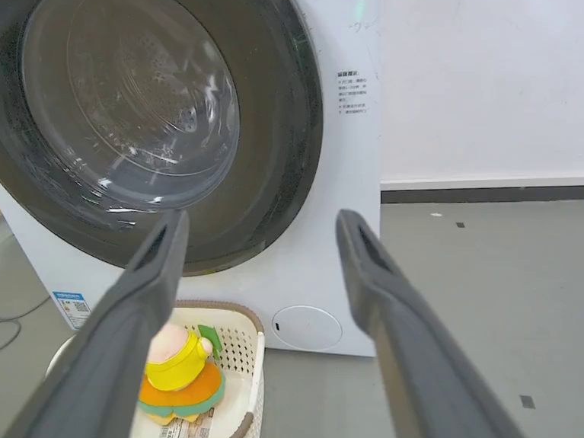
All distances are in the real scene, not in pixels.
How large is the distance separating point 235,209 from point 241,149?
8.4 centimetres

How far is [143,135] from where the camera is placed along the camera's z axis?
51.8 cm

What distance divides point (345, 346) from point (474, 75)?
653 millimetres

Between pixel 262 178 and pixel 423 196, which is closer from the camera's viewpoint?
pixel 262 178

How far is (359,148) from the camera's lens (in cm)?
43.3

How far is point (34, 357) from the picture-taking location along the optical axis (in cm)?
73.6

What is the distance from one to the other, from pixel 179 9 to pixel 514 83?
0.770 m

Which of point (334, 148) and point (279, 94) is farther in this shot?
point (334, 148)

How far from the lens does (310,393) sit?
24.84 inches

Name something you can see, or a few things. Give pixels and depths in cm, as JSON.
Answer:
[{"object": "door", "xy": [126, 97], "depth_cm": 48.7}]

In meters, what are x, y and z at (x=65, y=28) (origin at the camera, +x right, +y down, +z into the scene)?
(-0.281, -0.237, 0.424)

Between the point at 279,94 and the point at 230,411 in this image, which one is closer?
the point at 279,94

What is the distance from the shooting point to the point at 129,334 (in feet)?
0.222

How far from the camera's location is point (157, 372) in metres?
0.553

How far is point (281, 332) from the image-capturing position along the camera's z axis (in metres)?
0.639

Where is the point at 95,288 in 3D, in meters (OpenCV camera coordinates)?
(-0.354, 0.126, 0.648)

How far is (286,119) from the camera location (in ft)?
1.272

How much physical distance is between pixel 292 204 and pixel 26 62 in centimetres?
39.4
